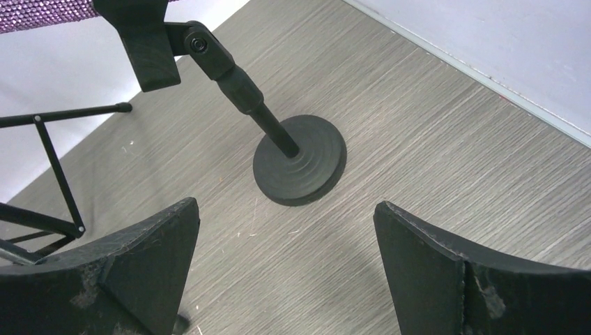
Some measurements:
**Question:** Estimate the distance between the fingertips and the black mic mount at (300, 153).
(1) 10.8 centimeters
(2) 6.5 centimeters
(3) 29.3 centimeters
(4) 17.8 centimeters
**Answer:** (4) 17.8 centimeters

